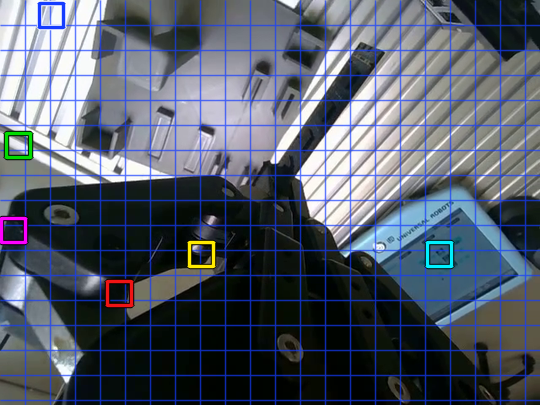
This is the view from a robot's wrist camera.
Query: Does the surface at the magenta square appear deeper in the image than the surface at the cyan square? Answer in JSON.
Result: {"value": false}
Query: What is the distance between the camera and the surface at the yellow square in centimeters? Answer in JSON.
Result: {"value_cm": 10.5}
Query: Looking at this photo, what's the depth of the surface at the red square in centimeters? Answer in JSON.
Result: {"value_cm": 6.9}
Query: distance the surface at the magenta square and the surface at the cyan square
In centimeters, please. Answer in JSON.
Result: {"value_cm": 47.1}
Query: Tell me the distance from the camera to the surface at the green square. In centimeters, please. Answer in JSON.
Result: {"value_cm": 38.6}
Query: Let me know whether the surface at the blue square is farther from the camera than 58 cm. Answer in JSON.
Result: {"value": false}
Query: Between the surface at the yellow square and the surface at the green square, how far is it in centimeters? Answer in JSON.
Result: {"value_cm": 39.9}
